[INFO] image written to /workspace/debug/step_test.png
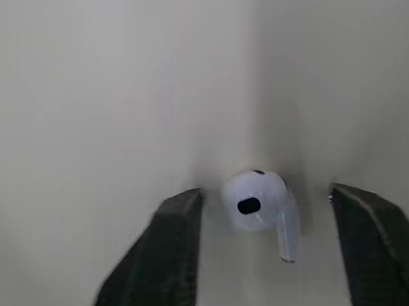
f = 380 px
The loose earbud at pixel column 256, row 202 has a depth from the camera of 10.3 cm.
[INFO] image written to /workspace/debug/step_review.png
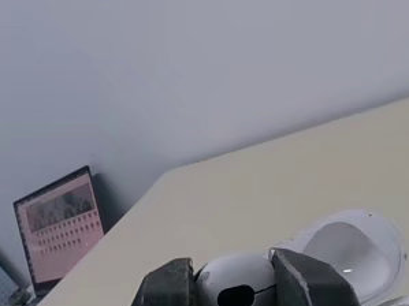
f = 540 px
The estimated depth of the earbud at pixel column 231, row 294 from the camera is 9.6 cm.
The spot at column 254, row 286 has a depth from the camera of 9.6 cm.
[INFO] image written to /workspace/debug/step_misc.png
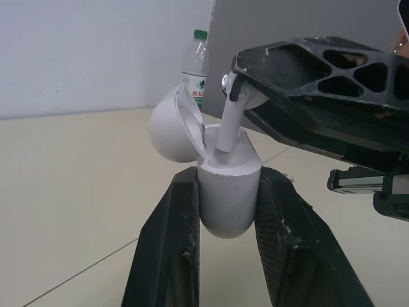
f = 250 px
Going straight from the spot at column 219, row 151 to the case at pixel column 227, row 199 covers 1.5 cm.
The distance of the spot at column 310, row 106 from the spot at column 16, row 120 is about 56.6 cm.
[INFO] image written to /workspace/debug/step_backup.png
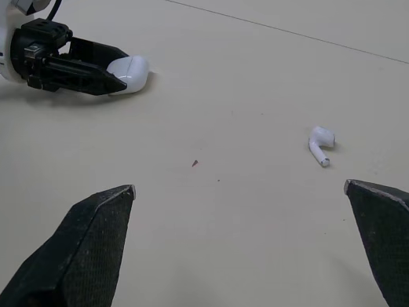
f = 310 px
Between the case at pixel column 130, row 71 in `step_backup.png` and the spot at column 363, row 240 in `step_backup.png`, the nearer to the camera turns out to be the spot at column 363, row 240 in `step_backup.png`.
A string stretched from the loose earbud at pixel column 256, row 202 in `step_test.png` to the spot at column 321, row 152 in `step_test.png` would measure 2.3 cm.
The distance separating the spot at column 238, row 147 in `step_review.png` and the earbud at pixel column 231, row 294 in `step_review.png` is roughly 70.0 cm.
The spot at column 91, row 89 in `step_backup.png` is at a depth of 29.3 cm.
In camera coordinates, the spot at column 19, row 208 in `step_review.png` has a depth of 109.0 cm.
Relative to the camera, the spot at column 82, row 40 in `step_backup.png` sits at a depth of 32.3 cm.
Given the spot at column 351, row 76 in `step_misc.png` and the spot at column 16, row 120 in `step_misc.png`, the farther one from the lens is the spot at column 16, row 120 in `step_misc.png`.
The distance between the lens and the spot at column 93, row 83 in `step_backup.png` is 29.1 cm.
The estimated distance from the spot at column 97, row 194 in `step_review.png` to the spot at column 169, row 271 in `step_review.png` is 91.8 cm.
